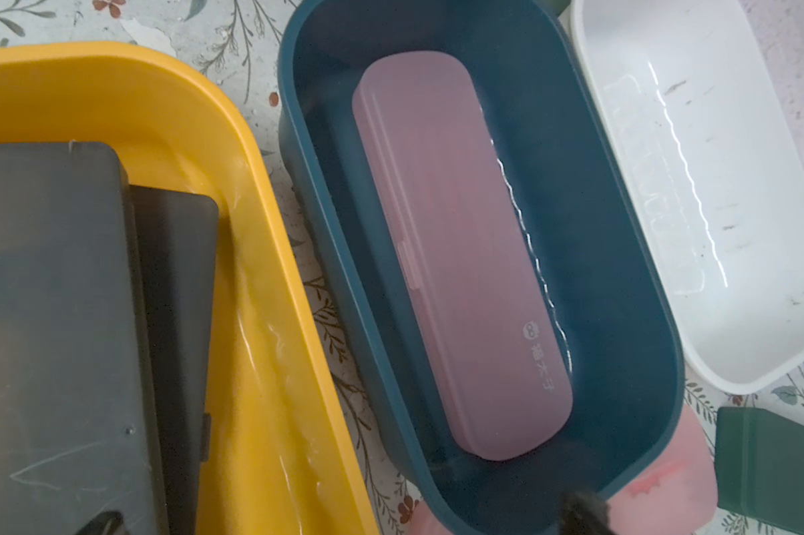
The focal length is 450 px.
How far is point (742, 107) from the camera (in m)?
0.32
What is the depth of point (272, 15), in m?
0.26
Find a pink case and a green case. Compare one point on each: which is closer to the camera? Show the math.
Pink case: at (419, 114), depth: about 25.4 cm
Green case: at (792, 478), depth: about 31.5 cm
Compare the depths: 25.4 < 31.5
Answer: pink case
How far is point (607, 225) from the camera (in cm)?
24.4
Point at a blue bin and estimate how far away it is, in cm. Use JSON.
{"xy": [467, 14], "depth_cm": 25.0}
